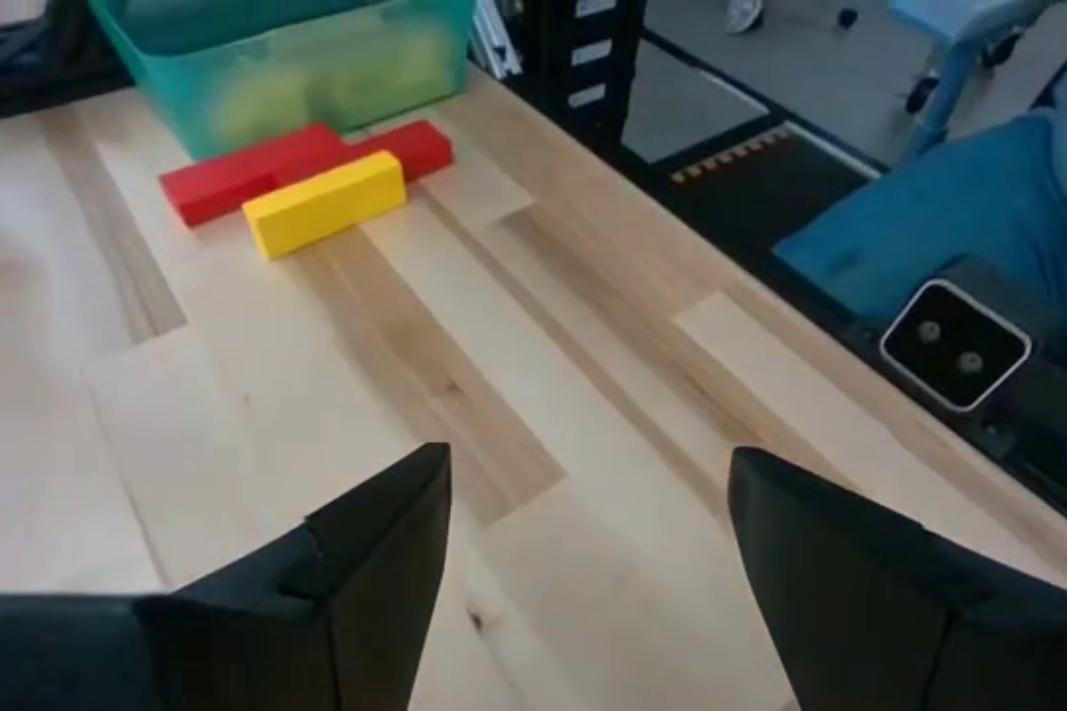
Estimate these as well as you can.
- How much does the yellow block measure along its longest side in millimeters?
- 75 mm
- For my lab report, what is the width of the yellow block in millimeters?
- 26 mm
